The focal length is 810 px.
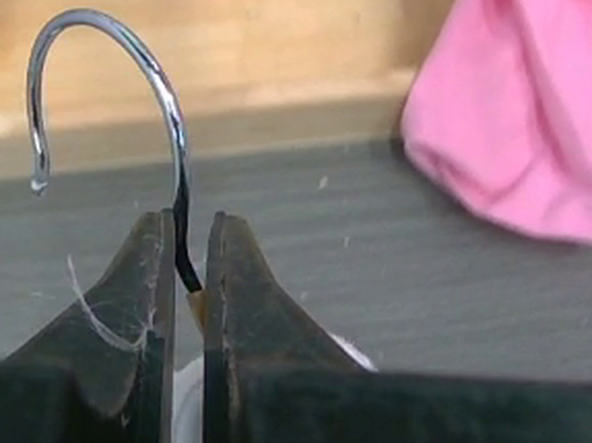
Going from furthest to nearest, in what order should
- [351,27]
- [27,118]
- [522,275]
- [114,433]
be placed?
[351,27] → [522,275] → [27,118] → [114,433]

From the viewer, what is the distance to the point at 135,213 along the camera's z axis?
49.3 centimetres

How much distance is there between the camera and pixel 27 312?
1.524 feet

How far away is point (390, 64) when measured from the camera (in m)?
0.540

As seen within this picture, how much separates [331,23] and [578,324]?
244 millimetres

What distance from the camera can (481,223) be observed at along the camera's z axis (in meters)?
0.502

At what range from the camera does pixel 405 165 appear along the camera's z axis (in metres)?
0.515

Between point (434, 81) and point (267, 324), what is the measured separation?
15.73 inches

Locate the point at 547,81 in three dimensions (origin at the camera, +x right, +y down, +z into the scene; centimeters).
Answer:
(14.0, -7.9, 46.7)

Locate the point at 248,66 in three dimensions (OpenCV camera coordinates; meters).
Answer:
(-0.032, -0.103, 0.534)

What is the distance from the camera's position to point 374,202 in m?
0.504

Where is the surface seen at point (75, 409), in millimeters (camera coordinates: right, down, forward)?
(-11, 10, 42)

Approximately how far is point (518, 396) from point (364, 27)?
0.533 metres

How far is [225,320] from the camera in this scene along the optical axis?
96 millimetres

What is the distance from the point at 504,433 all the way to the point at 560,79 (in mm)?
464

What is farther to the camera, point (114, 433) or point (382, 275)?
point (382, 275)

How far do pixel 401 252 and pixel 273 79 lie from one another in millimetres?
140

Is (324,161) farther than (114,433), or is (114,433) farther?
(324,161)

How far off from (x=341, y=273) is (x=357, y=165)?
72 mm

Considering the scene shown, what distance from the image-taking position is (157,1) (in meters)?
0.552

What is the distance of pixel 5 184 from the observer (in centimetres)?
49.6

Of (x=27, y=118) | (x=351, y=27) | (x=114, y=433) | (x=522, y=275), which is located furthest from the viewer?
(x=351, y=27)

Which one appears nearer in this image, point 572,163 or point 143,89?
point 572,163
